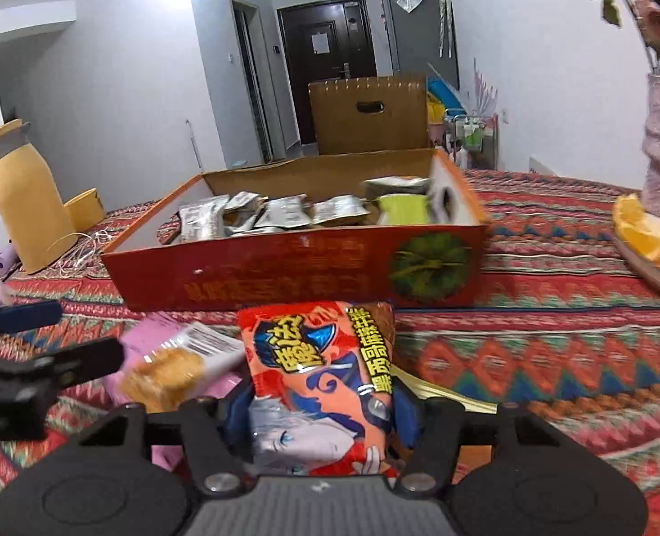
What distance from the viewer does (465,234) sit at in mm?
205

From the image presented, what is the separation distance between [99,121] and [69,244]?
299.4cm

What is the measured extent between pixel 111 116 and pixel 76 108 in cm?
56.9

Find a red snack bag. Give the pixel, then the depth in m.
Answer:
(321,377), 0.126 m

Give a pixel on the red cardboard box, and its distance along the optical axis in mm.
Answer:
(294, 273), 242 mm

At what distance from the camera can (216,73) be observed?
95.80 inches

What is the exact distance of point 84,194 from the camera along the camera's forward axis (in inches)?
24.92

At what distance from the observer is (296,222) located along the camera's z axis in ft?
1.258

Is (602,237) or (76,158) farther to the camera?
(76,158)

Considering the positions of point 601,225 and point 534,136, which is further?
point 534,136

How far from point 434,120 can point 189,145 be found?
6.567ft

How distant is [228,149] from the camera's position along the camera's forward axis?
2.731 meters

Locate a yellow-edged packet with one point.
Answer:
(478, 406)

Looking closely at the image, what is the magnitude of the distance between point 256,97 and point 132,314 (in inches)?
142.92

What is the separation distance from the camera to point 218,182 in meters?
0.450

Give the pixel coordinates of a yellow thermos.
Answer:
(29, 206)

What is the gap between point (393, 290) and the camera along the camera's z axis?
0.785 feet

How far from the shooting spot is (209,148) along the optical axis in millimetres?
2603

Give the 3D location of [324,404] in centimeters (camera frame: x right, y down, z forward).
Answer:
(-0.2, 5.0, 11.6)

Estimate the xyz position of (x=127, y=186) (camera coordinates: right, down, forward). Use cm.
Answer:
(-202.5, -87.9, 288.7)

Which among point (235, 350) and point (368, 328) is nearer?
point (368, 328)
